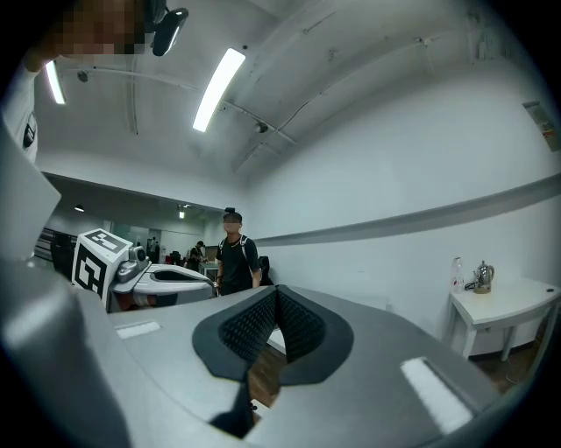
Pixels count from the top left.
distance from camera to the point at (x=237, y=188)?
299.1cm
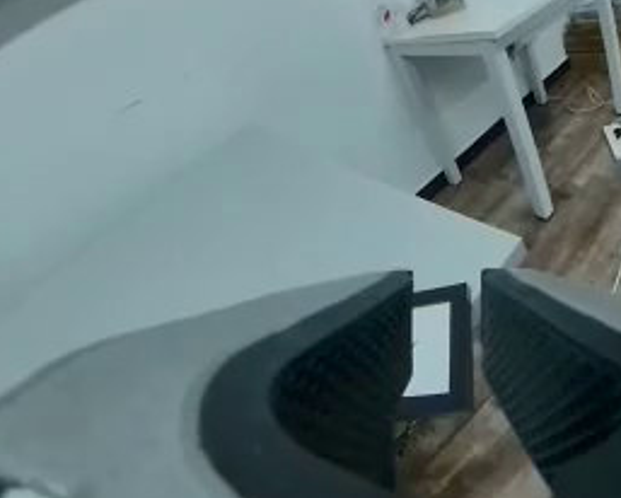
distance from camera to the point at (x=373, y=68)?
123.7cm
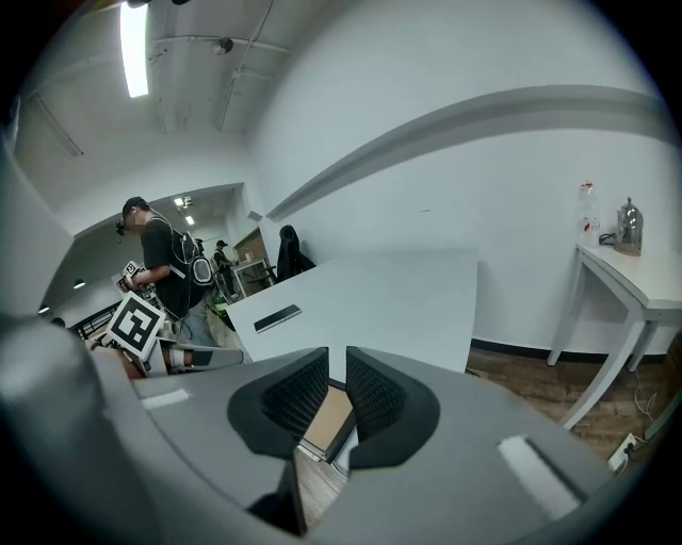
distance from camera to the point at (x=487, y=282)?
73.6cm
